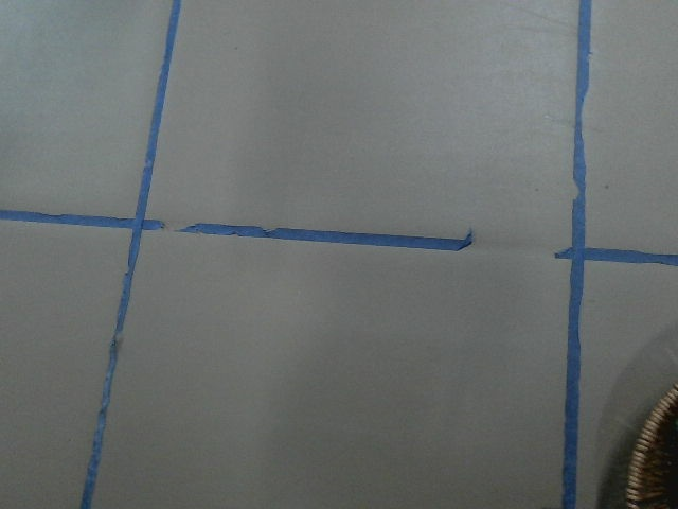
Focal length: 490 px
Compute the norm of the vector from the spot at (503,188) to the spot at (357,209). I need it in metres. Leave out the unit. 0.126
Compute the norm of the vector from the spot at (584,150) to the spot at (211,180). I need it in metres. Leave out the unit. 0.333
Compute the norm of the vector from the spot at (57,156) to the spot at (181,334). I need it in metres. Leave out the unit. 0.235
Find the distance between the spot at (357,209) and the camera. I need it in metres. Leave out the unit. 0.436
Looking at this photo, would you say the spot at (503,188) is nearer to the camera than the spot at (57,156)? Yes
